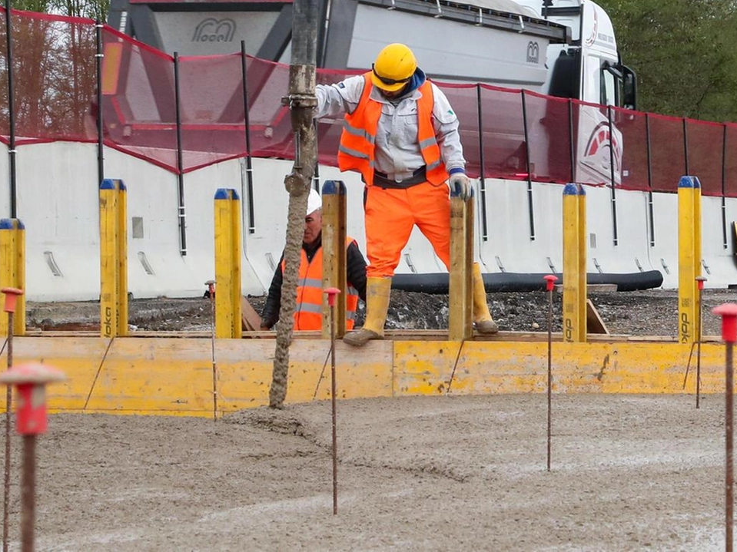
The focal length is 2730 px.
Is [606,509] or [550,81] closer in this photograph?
[606,509]

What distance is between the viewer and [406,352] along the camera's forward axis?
54.7 feet

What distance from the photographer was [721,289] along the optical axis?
151ft

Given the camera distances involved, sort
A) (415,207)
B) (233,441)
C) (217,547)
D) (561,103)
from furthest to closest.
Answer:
(561,103), (415,207), (233,441), (217,547)

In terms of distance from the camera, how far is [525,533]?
9.97 meters

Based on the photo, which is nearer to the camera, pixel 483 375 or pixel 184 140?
pixel 483 375

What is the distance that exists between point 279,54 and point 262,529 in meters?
22.1

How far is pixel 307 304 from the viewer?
62.3 feet

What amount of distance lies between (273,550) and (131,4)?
23.0 m

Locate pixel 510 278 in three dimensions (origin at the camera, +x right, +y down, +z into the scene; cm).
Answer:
(190, 3, 3656)

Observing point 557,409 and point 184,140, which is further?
point 184,140

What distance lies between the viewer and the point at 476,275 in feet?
58.2

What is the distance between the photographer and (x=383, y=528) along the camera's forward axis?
10346mm

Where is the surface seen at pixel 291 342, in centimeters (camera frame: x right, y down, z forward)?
(-46, 40, 1648)

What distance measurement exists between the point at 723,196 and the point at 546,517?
126ft

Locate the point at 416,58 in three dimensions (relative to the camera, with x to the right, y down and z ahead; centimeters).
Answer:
(63, -285, 3579)

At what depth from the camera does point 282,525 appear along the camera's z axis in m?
10.6

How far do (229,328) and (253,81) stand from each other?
14.1m

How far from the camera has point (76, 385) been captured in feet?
55.5

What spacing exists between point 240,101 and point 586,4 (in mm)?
12860

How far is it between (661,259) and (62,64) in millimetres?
18989

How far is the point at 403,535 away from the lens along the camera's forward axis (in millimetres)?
10073

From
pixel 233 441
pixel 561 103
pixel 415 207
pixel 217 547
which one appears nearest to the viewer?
pixel 217 547
